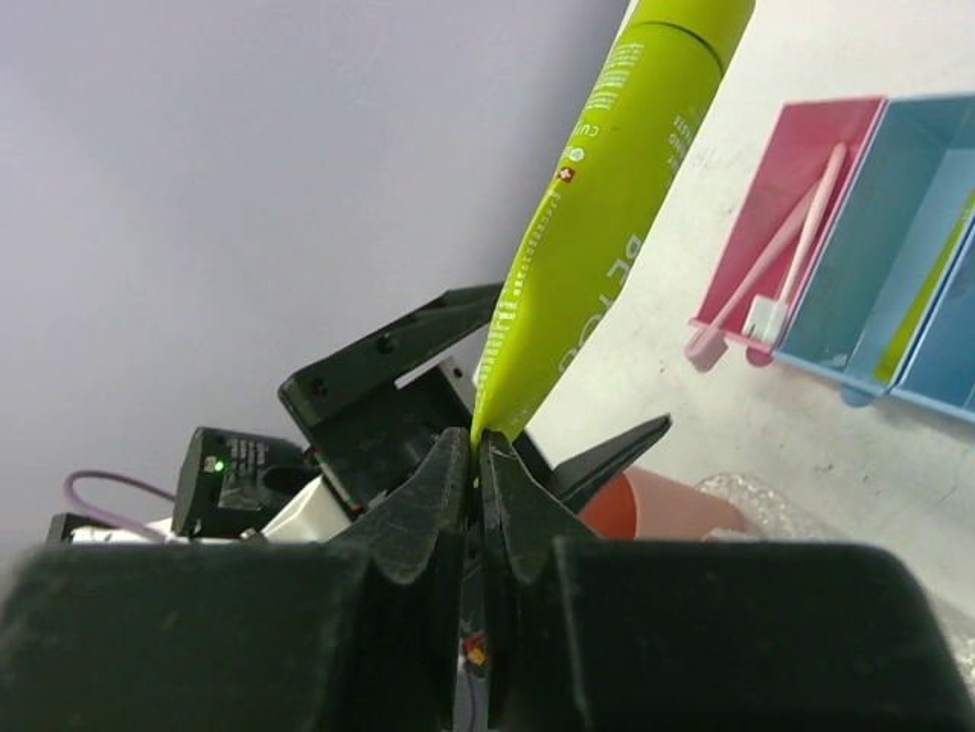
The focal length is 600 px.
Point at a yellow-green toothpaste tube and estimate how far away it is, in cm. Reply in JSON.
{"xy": [655, 90], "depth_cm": 14.8}
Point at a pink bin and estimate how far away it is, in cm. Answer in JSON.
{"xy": [811, 128], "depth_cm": 42.6}
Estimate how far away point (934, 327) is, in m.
0.308
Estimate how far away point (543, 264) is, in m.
0.145
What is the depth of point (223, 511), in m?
0.286
